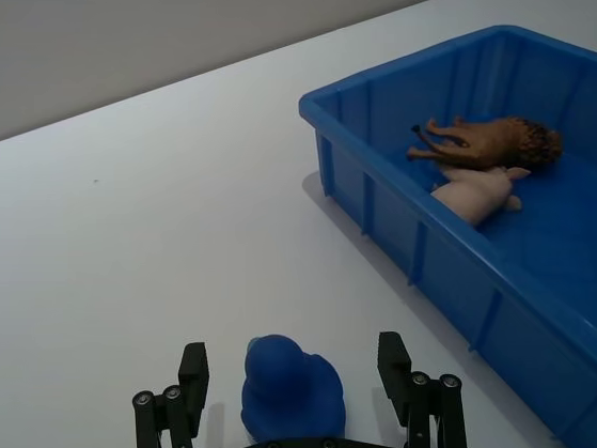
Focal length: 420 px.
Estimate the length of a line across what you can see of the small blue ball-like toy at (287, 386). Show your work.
Real span ≈ 4.3 cm
Edges: (242, 389), (340, 384)
Span in the image = √((340 − 242)² + (389 − 384)²) = 98 px
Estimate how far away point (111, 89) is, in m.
0.460
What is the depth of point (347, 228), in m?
0.279
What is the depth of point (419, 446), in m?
0.138
